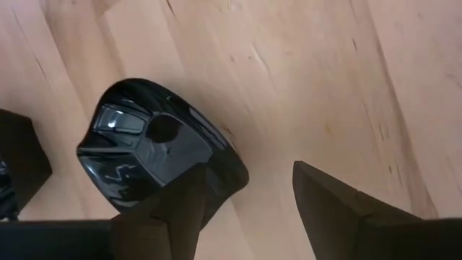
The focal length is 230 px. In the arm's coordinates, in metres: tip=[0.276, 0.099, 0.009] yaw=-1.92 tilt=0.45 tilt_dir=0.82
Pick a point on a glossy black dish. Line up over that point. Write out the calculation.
Glossy black dish: at (151, 137)
Spot straight below the gripper: (251, 171)
Gap right in the image ≈ -0.047 m
Gap up in the image ≈ 0.014 m
Image right, in the arm's axes = (cos(yaw), sin(yaw)) = (cos(-1.92), sin(-1.92)) = (-0.342, -0.940)
Image up, in the arm's axes = (-sin(yaw), cos(yaw)) = (0.940, -0.342)
Move = gap right × image right + gap up × image up = -0.047 × (-0.342, -0.940) + 0.014 × (0.940, -0.342) = (0.029, 0.039) m
Goal = tip + move = (0.276, 0.099) + (0.029, 0.039) = (0.305, 0.138) m
Distance to move = √(0.029² + 0.039²) = 0.049 m
Lined up before moving (within 0.02 m)? 0.049 ≥ 0.02, so no
